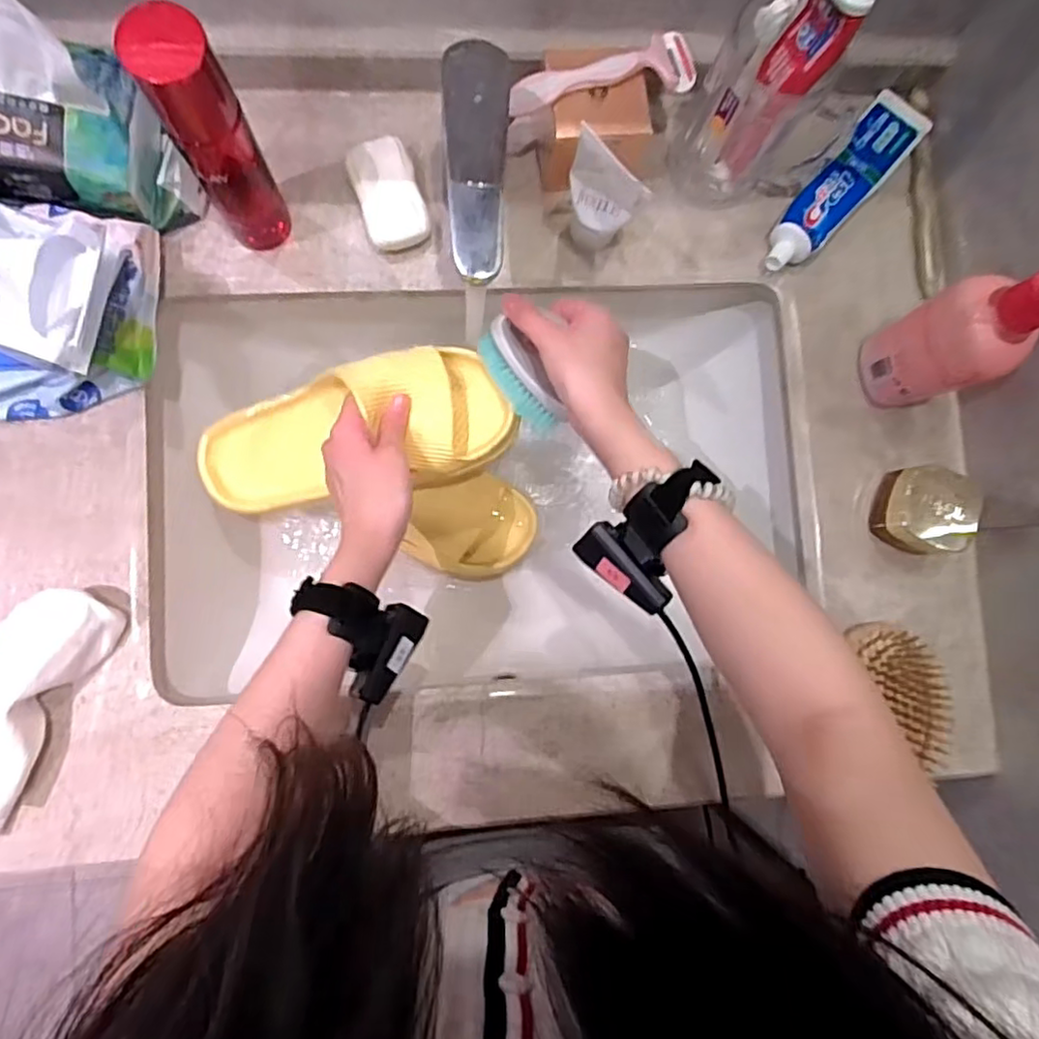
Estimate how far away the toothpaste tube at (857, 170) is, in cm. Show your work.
Edge pixels: (909, 103), (771, 272)
Real span parallel to the image plane ~ 18.0 cm
Apparent span = sqrt((909 - 771)**2 + (272 - 103)**2) = 218 px
Focal length ~ 650 px
Distance = focal length * real span / apparent span = 650 * 18.0 / 218 = 53.7 cm
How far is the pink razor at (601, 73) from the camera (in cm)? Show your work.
Edge pixels: (510, 91), (694, 62)
Real span parallel to the image plane ~ 13.2 cm
Apparent span = sqrt((694 - 510)**2 + (91 - 62)**2) = 186 px
Distance = focal length * real span / apparent span = 650 * 13.2 / 186 = 46.1 cm
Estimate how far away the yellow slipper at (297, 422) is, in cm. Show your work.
Edge pixels: (196, 469), (511, 404)
Real span parallel to the image plane ~ 24.3 cm
Apparent span = sqrt((511 - 196)**2 + (469 - 404)**2) = 322 px
Distance = focal length * real span / apparent span = 650 * 24.3 / 322 = 49.1 cm
